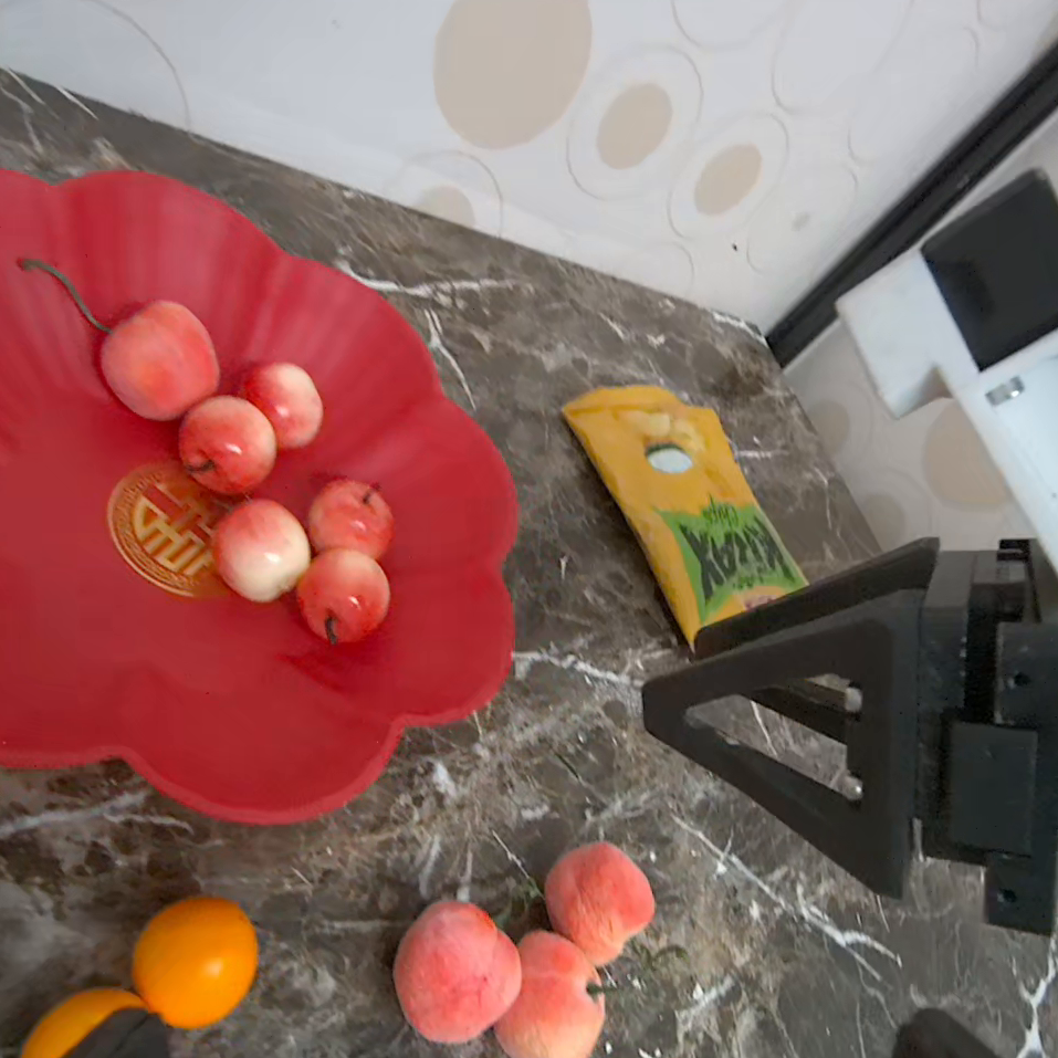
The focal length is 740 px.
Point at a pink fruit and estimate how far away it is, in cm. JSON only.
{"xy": [460, 969], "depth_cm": 24.2}
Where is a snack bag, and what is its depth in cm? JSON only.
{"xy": [651, 439], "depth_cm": 49.7}
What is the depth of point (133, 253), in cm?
30.3
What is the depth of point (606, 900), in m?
0.286
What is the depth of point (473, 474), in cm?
34.4
